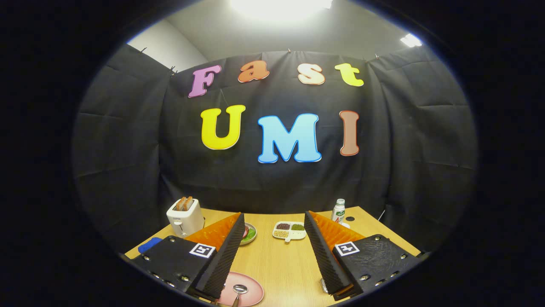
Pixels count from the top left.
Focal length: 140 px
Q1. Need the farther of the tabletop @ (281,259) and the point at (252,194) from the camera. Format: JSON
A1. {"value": "point at (252,194)"}

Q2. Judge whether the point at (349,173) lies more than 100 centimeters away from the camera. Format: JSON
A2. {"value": false}

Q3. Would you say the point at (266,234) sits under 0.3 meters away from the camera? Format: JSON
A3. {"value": false}

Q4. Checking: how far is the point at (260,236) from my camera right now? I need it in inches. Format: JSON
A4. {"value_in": 22.2}

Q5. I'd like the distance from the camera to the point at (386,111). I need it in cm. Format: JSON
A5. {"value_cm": 79.7}

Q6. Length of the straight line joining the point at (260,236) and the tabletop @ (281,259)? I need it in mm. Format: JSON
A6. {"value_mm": 201}

